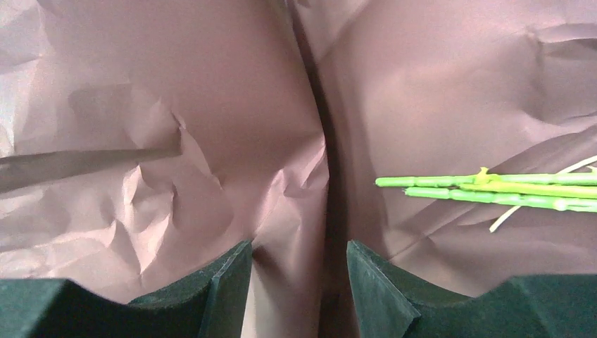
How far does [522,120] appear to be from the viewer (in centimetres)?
12.0

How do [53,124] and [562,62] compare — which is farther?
[53,124]

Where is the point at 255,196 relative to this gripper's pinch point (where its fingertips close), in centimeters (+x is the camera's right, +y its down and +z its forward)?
(-2.5, -2.2, 2.8)

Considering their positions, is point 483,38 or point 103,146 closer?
point 483,38

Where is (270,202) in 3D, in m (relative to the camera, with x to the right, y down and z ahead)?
(-0.019, 0.017, 0.172)

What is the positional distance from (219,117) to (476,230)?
0.137 metres

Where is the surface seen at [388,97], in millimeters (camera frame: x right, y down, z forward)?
(44, -39, 158)

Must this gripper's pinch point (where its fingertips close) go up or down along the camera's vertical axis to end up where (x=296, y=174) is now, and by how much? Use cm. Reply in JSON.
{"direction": "up", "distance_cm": 3.5}

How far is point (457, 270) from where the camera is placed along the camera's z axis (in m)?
0.143

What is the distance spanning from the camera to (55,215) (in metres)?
0.174

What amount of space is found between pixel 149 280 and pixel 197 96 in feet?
0.346

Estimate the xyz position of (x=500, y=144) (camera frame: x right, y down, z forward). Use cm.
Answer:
(8.2, -1.2, 12.6)

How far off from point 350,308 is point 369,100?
12.8 centimetres

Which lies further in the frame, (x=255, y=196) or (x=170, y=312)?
(x=255, y=196)

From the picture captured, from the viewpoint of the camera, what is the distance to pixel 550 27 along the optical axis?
4.39 inches

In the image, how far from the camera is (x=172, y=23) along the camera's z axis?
0.153 m

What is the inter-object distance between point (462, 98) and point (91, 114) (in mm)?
180

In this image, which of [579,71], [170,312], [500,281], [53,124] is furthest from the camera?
[53,124]

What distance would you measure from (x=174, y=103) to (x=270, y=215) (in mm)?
78

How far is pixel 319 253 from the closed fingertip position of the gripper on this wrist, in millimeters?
24

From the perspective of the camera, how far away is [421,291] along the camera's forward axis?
0.078 meters

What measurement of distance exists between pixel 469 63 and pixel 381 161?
0.200 ft

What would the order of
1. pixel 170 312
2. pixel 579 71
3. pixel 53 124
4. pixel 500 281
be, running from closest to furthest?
1. pixel 170 312
2. pixel 579 71
3. pixel 500 281
4. pixel 53 124

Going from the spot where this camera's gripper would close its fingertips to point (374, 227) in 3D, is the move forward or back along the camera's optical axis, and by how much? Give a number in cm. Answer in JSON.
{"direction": "forward", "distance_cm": 2.5}

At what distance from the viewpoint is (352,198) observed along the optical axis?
17.9 centimetres

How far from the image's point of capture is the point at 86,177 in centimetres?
16.9

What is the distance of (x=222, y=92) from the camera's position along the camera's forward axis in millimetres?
162
